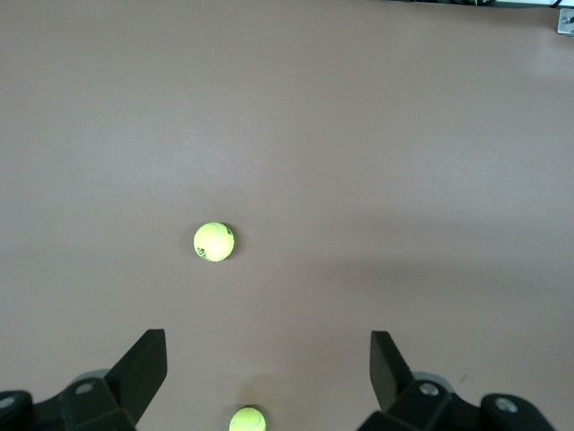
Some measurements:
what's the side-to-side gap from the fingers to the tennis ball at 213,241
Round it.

Left by 12 cm.

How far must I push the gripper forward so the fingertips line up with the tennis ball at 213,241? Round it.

42 cm.

